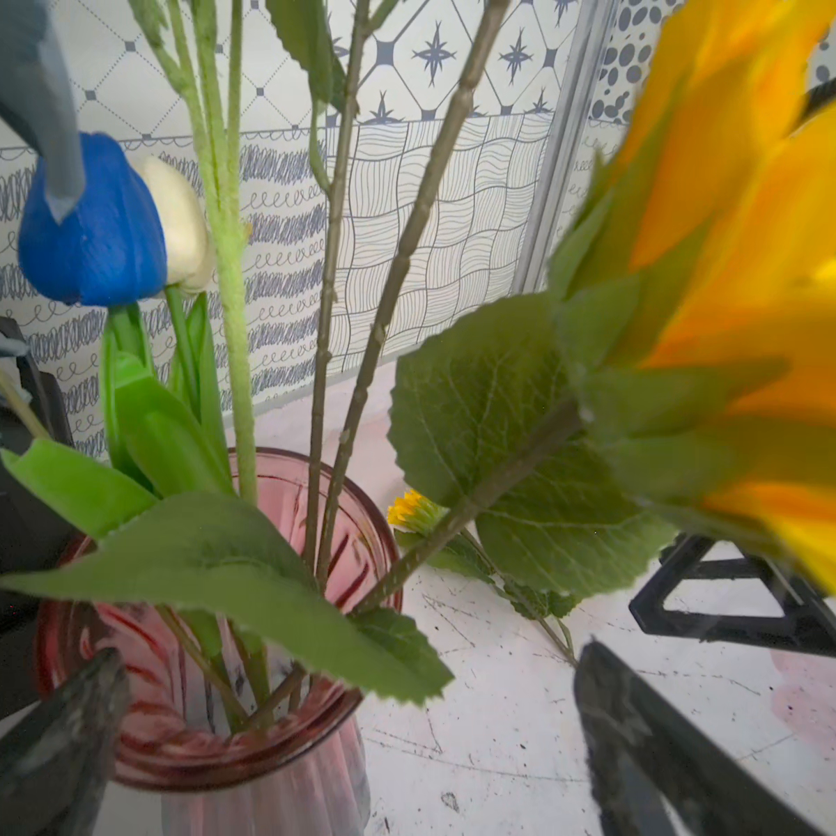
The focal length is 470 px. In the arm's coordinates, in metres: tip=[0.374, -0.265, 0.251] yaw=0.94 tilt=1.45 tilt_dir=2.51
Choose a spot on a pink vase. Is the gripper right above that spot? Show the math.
Pink vase: pixel (302, 791)
Spot straight below the gripper: (350, 727)
Error right in the image ≈ -0.016 m
Error up in the image ≈ 0.015 m (as if seen from straight overhead; perspective puts the point's pixel below the landing spot)
Image right, in the arm's axes = (cos(yaw), sin(yaw)) = (cos(0.94), sin(0.94)) = (0.590, 0.808)
Image up, in the arm's axes = (-sin(yaw), cos(yaw)) = (-0.808, 0.590)
Move = error right * image right + error up * image up = -0.016 * (0.590, 0.808) + 0.015 * (-0.808, 0.590) = (-0.022, -0.004) m
Goal = tip + move = (0.374, -0.265) + (-0.022, -0.004) = (0.352, -0.269) m
Length of the move = sqrt((-0.022)^2 + (-0.004)^2) = 0.022 m
Lined up (within 0.02 m)? 0.022 >= 0.02, so no
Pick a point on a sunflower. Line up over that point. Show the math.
Sunflower: pixel (752, 318)
Spot straight below the gripper: (350, 727)
Error right in the image ≈ 0.037 m
Error up in the image ≈ -0.009 m (as if seen from straight overhead; perspective puts the point's pixel above the landing spot)
Image right, in the arm's axes = (cos(yaw), sin(yaw)) = (cos(0.94), sin(0.94)) = (0.590, 0.808)
Image up, in the arm's axes = (-sin(yaw), cos(yaw)) = (-0.808, 0.590)
Move = error right * image right + error up * image up = 0.037 * (0.590, 0.808) + (-0.009) * (-0.808, 0.590) = (0.029, 0.025) m
Goal = tip + move = (0.374, -0.265) + (0.029, 0.025) = (0.403, -0.240) m
Length of the move = sqrt(0.029^2 + 0.025^2) = 0.038 m
Lined up already (within 0.02 m)? 0.038 >= 0.02, so no
